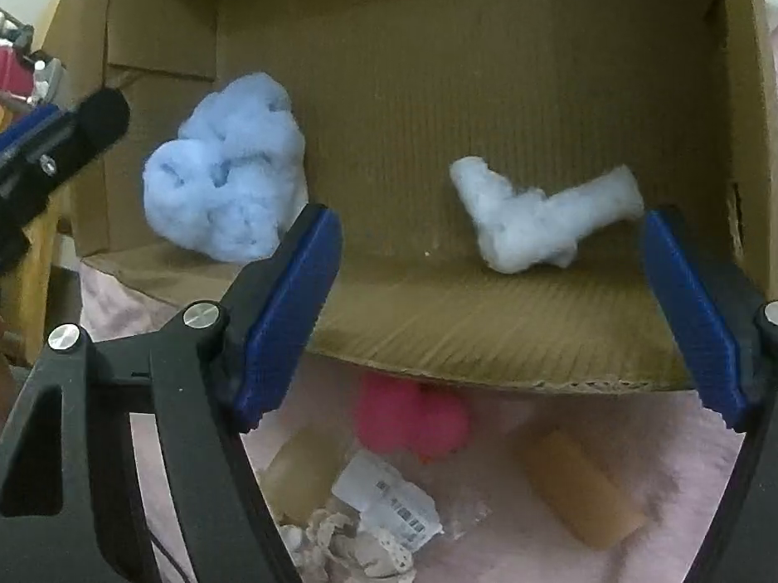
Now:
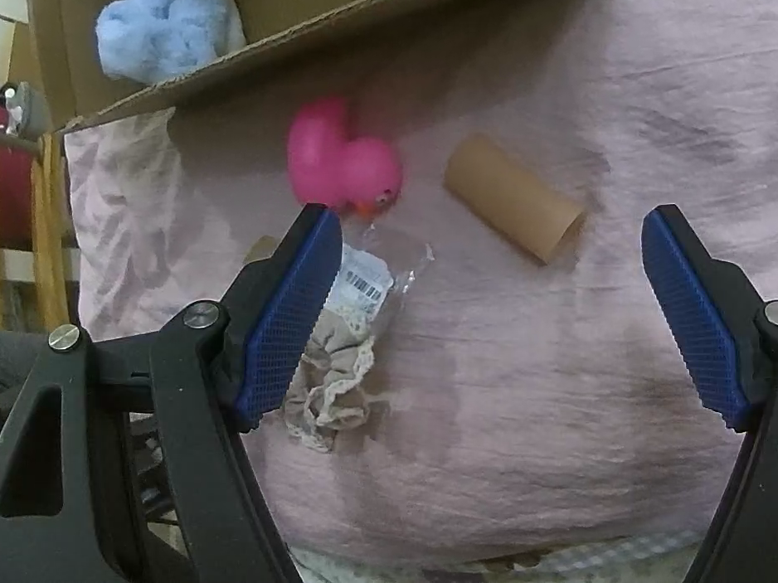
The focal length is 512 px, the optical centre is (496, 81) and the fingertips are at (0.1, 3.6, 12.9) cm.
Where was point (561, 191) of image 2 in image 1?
[627, 493]
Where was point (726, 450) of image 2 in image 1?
out of view
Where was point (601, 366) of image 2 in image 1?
out of view
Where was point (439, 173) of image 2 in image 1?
[509, 443]
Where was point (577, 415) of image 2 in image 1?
out of view
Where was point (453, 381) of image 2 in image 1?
out of view
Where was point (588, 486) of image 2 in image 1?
out of view
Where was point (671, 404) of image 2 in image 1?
out of view
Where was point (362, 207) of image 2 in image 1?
[422, 452]
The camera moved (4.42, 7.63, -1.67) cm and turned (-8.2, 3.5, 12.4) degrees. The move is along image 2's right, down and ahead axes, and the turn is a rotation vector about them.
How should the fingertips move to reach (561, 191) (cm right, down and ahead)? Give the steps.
In image 1: (627, 493)
Lens distortion: too large to triangulate
Depth ≈ 17.0 cm
Right of the camera = (x − centre x) × depth / focal length = (561 − 496) × 17.0 / 512 = 2.2 cm
Down from the camera = (y − centre y) × depth / focal length = (191 − 81) × 17.0 / 512 = 3.7 cm
Offset = (right, down, depth) − fingertips = (2.2, 3.7, 17.0) − (0.1, 3.6, 12.9) = (2.1, 0.1, 4.1) cm
Is that point where the fingertips would close? no
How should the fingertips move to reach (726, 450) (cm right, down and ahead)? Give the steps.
In image 1: out of view, so can't triangulate
Depth ≈ 11.1 cm
Right of the camera ≈ 6.9 cm
Down from the camera ≈ 11.0 cm
Offset = (right, down, depth) − fingertips = (6.9, 11.0, 11.1) − (0.1, 3.6, 12.9) = (6.8, 7.4, -1.8) cm
Is that point where the fingertips would close? no
